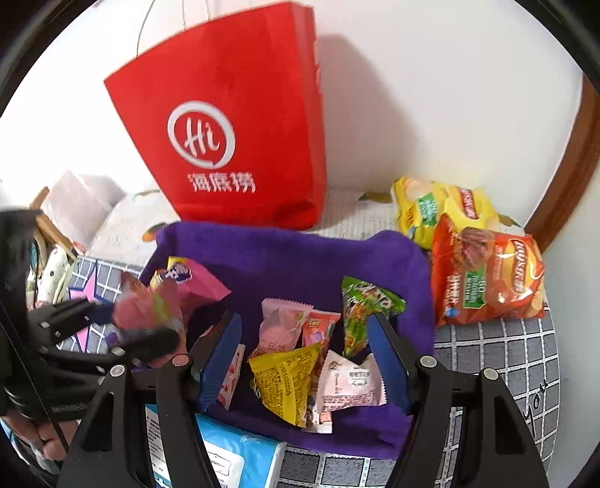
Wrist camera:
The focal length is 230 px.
The photo places the spot at pixel (310,419) at a depth of 0.157 m.
Between the spot at pixel (172,250) and the spot at pixel (457,350), the one more in the foreground is the spot at pixel (457,350).
Of the spot at pixel (500,267) and the spot at pixel (468,137), the one sitting further away is the spot at pixel (468,137).
Of the spot at pixel (219,254) and the spot at pixel (205,272), nearest the camera position is the spot at pixel (205,272).
A string stretched from the spot at pixel (468,137) to the spot at pixel (172,250) would measure 0.465 m.
